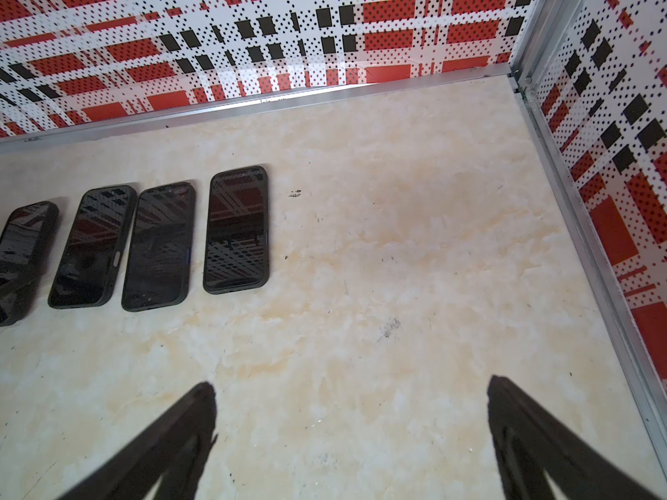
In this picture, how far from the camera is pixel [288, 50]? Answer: 40.8 centimeters
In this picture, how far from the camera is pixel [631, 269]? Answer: 28.0 centimeters
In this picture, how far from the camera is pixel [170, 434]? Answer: 7.8 centimeters
